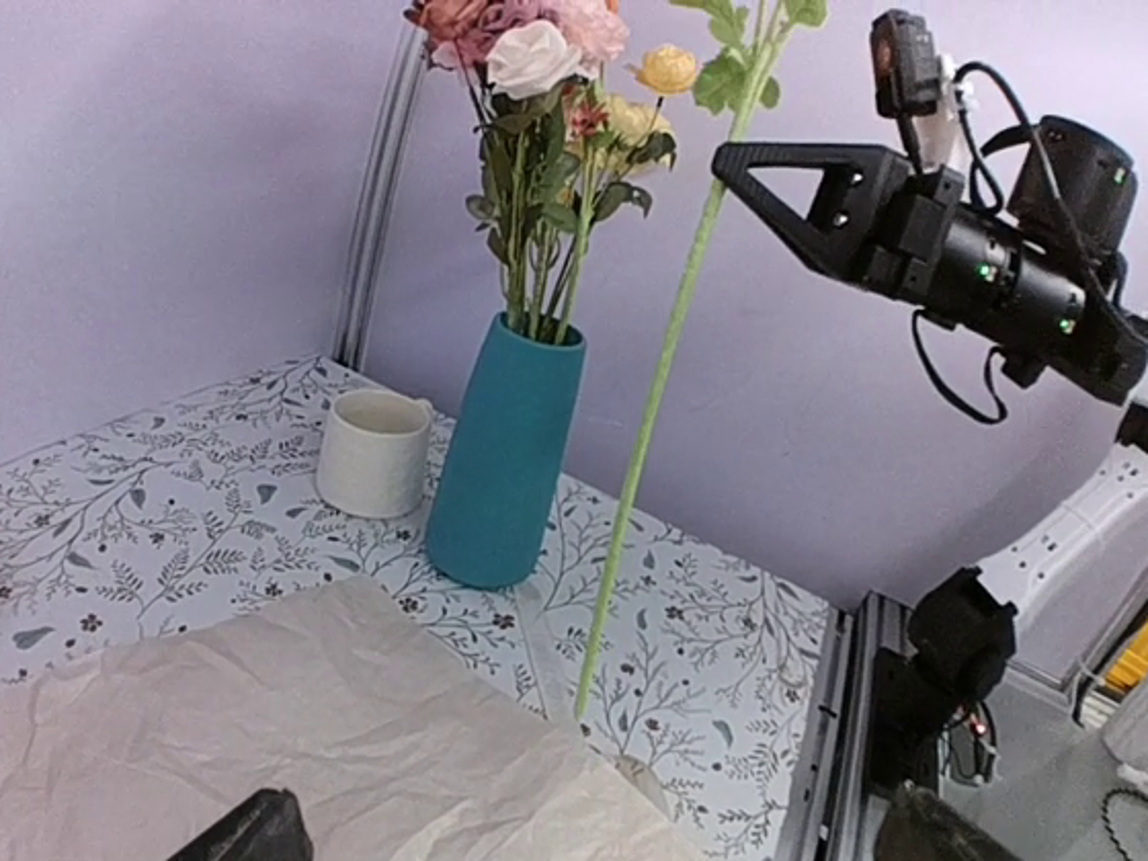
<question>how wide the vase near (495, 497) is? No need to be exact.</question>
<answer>86 millimetres</answer>
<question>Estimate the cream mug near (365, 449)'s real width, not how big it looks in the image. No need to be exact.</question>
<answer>93 millimetres</answer>
